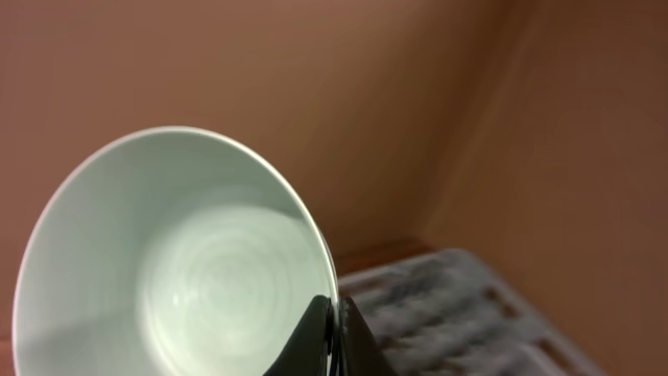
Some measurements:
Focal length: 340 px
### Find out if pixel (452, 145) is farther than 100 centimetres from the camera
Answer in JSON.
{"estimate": false}

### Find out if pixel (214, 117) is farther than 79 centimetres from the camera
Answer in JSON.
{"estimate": false}

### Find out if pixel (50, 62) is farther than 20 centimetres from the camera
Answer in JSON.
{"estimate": true}

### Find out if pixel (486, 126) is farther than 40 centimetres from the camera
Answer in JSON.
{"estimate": true}

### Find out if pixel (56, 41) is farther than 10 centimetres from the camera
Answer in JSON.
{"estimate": true}

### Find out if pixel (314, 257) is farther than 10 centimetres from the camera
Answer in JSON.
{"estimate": true}

